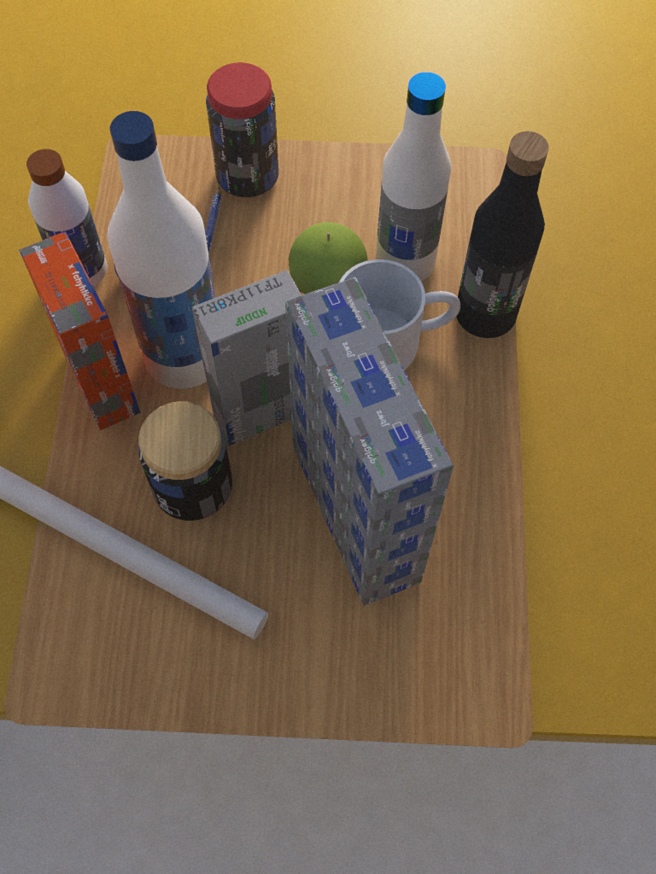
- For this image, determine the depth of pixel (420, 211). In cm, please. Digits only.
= 91.4
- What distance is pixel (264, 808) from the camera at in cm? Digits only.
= 168.2
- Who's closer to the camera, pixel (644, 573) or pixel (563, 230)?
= pixel (644, 573)
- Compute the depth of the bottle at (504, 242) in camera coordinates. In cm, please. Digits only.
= 85.9
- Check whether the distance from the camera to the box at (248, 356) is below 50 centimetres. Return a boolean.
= False
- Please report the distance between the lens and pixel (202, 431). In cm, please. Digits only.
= 82.9
